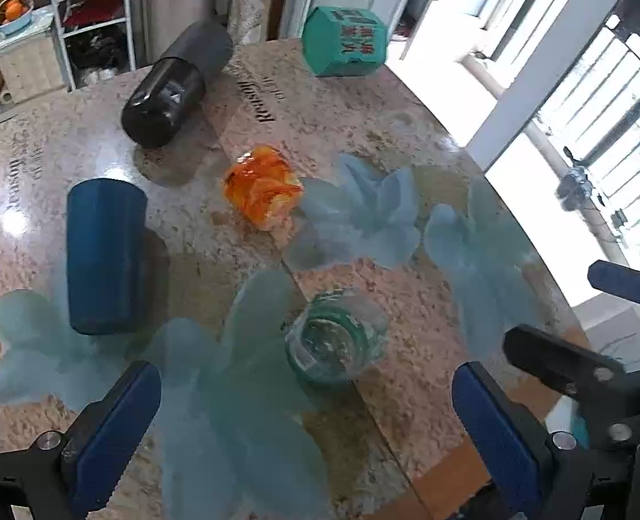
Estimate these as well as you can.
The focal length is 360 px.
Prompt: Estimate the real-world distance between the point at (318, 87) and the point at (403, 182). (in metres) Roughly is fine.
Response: 0.19 m

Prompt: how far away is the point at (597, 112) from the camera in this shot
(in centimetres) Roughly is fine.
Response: 165 cm

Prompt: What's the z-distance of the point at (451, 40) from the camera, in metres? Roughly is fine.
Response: 2.00 m

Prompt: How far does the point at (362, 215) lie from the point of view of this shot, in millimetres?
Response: 384 mm

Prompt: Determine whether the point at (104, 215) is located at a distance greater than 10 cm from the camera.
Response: yes

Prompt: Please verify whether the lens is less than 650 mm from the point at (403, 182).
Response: yes

